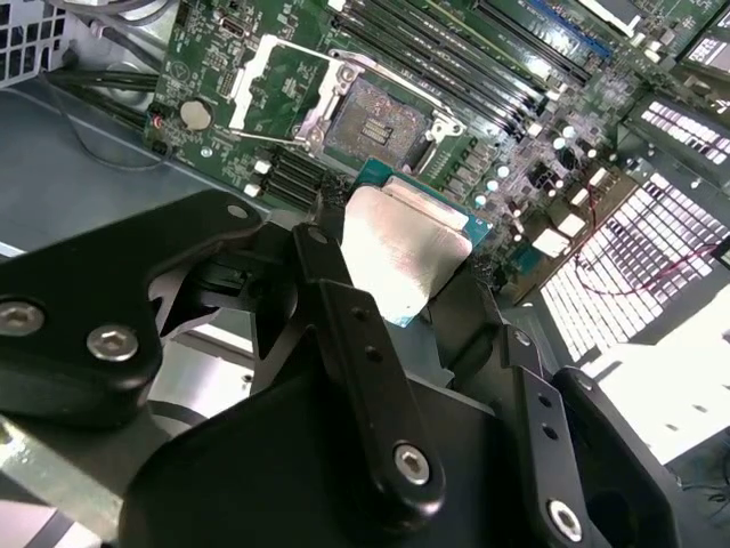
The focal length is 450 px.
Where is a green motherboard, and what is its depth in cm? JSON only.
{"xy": [495, 102], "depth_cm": 29.7}
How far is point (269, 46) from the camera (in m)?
0.24
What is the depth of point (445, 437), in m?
0.08
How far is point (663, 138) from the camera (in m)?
0.28
